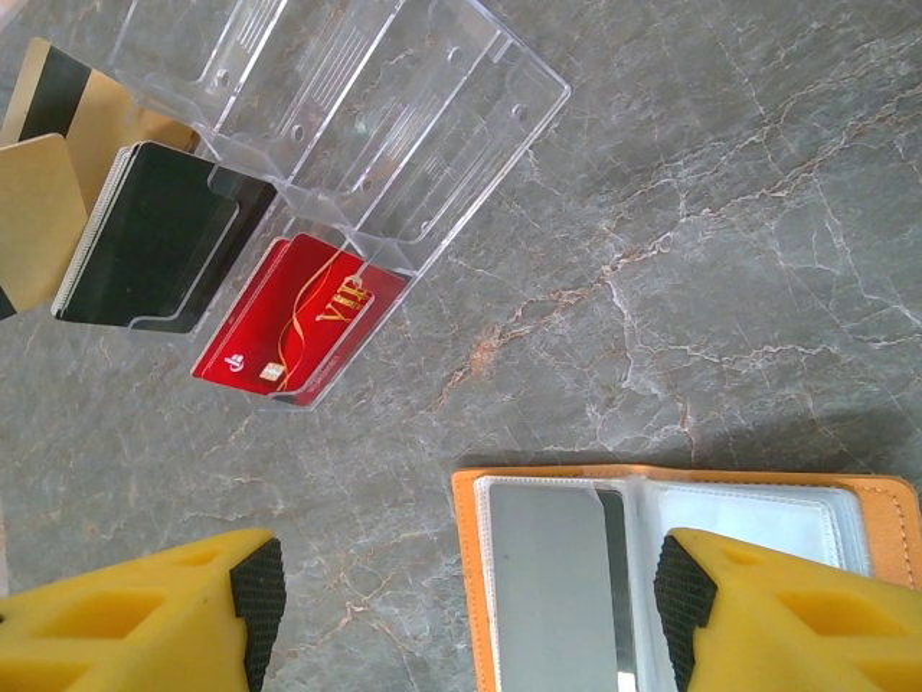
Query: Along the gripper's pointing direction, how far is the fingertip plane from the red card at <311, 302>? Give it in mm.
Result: about 160 millimeters
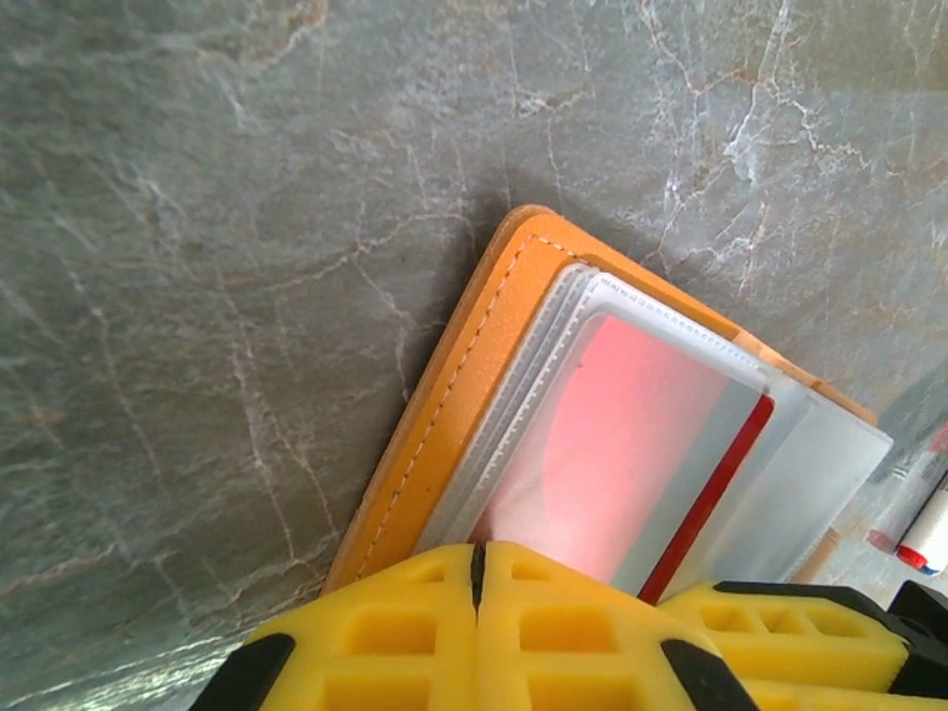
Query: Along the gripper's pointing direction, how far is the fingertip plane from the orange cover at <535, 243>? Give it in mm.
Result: about 10 millimeters
